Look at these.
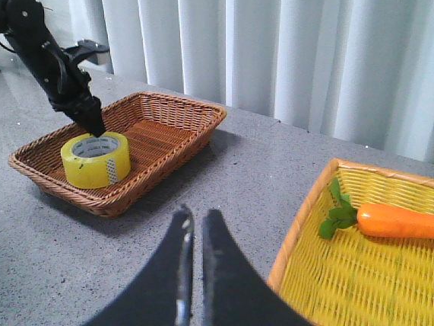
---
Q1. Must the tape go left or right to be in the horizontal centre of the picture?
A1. right

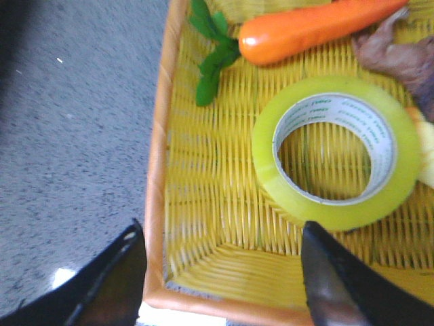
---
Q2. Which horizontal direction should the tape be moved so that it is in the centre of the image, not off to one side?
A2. left

